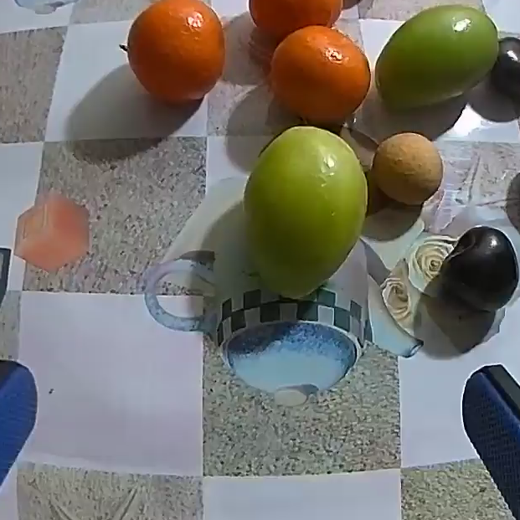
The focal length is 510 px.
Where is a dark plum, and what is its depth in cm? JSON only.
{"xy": [481, 267], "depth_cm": 15.8}
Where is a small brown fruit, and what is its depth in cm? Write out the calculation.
Position in the image: (408, 167)
Endpoints: (405, 133), (405, 207)
Apparent span = 207 − 133 = 74 px
Real span ≈ 2.6 cm
Depth = focal length × real span / apparent span = 510 × 2.6 / 74 = 17.9 cm
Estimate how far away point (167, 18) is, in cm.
17.3
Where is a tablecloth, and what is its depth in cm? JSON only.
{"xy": [102, 413], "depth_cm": 16.2}
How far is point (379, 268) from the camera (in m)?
0.180
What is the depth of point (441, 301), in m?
0.175
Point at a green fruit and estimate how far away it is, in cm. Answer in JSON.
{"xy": [304, 211], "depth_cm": 15.2}
